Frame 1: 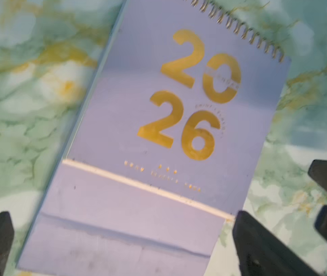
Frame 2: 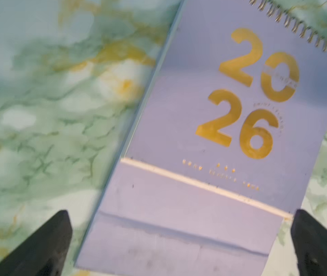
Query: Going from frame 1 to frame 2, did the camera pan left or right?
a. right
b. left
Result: b
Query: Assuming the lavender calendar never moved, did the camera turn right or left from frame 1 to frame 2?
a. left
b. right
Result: a
